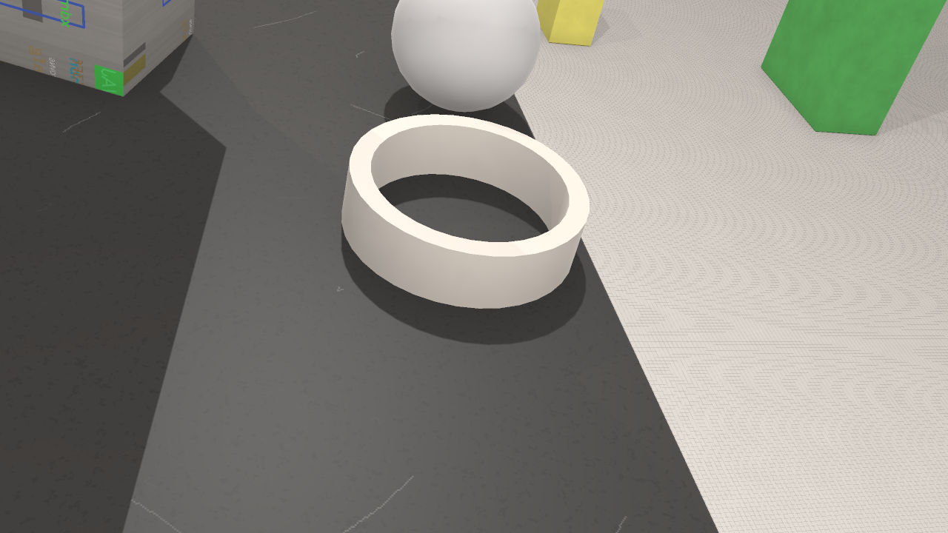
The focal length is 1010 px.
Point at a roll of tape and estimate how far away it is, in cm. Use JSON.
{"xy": [448, 257], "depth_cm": 34.4}
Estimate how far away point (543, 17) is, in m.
2.730
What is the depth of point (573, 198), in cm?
38.2
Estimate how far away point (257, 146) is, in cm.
40.9
